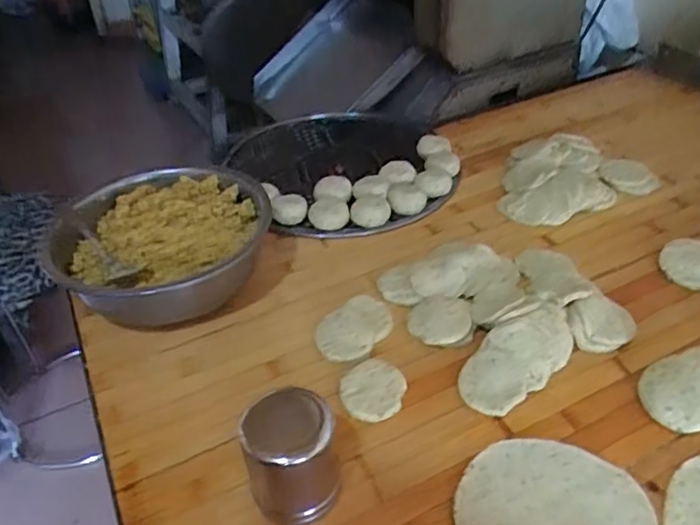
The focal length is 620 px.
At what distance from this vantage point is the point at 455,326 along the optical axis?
1.912 feet

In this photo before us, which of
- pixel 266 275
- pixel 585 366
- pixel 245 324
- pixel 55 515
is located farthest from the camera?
pixel 55 515

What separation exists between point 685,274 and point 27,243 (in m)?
1.032

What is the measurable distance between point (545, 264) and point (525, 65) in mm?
470

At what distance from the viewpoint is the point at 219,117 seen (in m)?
2.264

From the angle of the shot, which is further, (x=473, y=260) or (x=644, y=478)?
(x=473, y=260)

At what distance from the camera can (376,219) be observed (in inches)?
28.90

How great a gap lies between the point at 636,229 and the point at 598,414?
28.2 centimetres

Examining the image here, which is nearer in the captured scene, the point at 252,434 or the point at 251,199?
the point at 252,434

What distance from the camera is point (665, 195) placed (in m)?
0.753

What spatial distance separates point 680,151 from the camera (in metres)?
0.821

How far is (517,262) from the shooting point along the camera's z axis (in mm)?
658

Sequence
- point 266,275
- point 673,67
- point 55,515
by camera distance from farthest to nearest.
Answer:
point 55,515
point 673,67
point 266,275

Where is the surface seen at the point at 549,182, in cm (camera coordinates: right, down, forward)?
(24.8, -10.0, 76.4)

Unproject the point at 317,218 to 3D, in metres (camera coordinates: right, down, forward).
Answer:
(-0.039, -0.054, 0.749)

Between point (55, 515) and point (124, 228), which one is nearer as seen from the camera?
point (124, 228)

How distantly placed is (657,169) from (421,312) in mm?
413

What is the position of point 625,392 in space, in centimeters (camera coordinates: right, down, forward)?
(23.6, 11.2, 52.6)

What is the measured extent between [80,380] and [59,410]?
0.274 feet

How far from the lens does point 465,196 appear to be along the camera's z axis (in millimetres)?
784

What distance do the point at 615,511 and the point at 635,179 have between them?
1.556ft

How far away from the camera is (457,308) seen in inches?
23.59

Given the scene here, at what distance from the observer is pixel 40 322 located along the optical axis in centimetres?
149.0
